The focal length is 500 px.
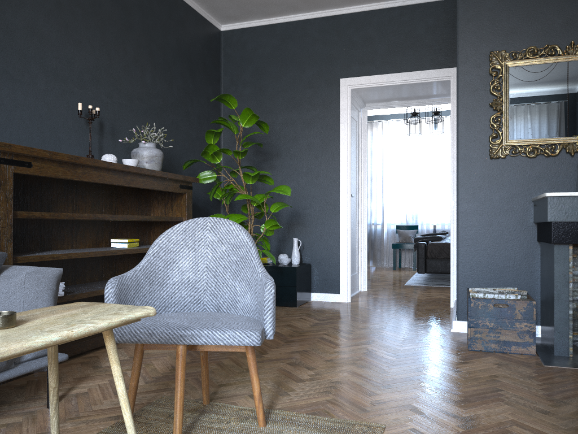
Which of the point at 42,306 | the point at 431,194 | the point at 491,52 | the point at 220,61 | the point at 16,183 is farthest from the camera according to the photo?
the point at 431,194

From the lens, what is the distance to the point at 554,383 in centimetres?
246

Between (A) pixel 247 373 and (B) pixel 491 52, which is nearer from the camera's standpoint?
(A) pixel 247 373

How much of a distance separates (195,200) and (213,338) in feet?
11.2

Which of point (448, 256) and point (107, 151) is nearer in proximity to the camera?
point (107, 151)

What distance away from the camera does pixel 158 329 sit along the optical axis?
178 centimetres

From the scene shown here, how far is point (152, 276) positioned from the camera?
206 cm

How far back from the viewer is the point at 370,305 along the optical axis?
489 centimetres

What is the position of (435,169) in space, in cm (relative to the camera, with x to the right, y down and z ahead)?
(282, -106, 962)

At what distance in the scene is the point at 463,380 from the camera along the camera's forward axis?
2.51 meters

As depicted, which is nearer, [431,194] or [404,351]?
[404,351]

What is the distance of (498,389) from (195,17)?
436cm

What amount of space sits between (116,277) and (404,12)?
4187 millimetres

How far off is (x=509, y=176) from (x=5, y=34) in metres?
3.39

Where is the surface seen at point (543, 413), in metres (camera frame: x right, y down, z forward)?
(1.05, 0.78, 2.07)

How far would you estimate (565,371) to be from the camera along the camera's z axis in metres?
2.66

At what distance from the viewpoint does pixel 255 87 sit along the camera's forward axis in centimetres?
545

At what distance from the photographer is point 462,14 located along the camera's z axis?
12.1ft

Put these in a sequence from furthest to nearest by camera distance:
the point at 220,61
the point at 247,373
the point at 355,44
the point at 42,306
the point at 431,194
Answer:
the point at 431,194, the point at 220,61, the point at 355,44, the point at 247,373, the point at 42,306

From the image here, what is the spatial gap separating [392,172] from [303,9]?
4843 millimetres

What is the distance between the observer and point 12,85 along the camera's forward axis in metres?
2.99

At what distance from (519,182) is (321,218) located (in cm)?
211

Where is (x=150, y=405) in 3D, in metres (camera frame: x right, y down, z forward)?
(-0.59, 0.77, 2.14)
